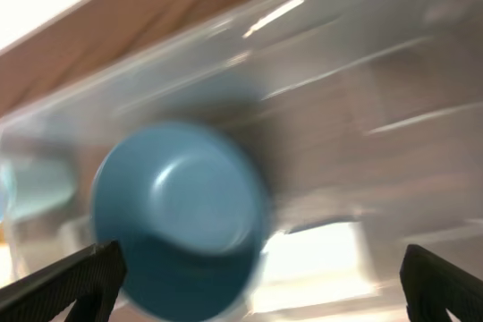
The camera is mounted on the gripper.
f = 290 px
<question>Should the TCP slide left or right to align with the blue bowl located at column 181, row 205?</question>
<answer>left</answer>
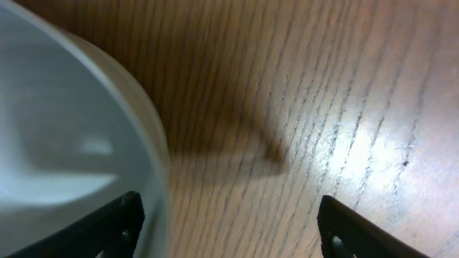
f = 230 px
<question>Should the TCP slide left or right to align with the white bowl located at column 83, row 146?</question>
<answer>left</answer>
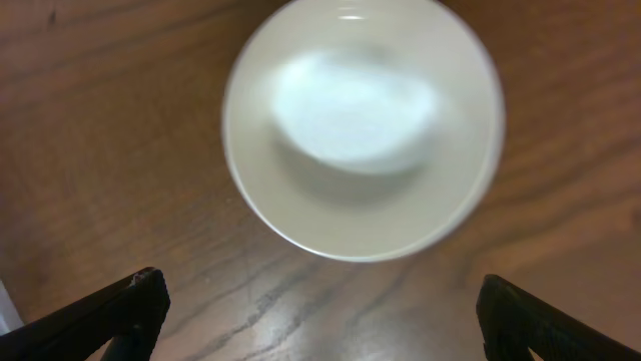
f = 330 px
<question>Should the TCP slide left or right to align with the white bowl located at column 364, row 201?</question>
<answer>right</answer>
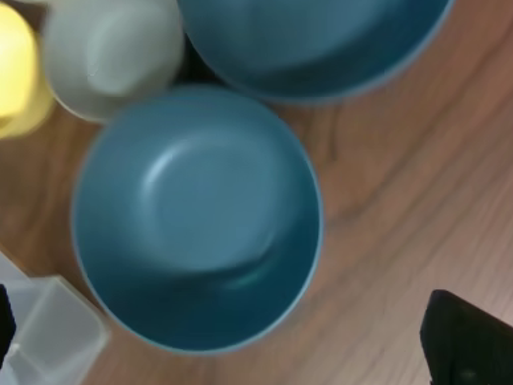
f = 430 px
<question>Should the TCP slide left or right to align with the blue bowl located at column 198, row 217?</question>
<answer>left</answer>
